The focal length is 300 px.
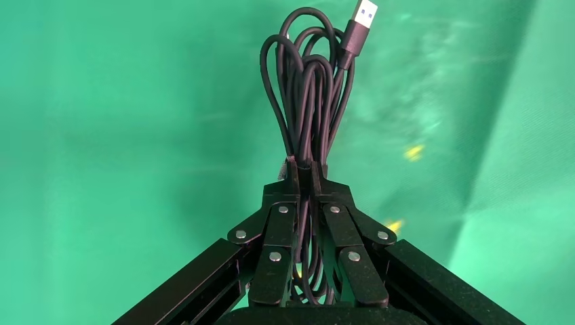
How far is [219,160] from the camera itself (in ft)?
0.738

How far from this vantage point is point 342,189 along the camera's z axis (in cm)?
13.7

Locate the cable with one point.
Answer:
(308, 88)

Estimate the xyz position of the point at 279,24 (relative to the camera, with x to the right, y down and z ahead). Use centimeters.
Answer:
(-0.6, -9.5, 19.7)

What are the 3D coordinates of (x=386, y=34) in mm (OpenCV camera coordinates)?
(64, -85, 190)

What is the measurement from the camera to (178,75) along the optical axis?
214mm

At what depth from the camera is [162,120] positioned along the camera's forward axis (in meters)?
0.223

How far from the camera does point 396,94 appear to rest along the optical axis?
0.645ft

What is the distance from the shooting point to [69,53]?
0.713 feet

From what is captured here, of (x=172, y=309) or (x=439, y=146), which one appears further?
(x=439, y=146)

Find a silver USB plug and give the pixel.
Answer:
(366, 12)

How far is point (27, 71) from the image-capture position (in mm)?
223

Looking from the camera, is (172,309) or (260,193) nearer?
(172,309)

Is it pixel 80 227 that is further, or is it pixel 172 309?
pixel 80 227

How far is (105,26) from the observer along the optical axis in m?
0.210

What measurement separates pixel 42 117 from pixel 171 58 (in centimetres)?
11.9

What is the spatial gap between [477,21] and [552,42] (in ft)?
0.151

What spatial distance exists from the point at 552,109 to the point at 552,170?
0.136 ft

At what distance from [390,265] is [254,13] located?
0.177m
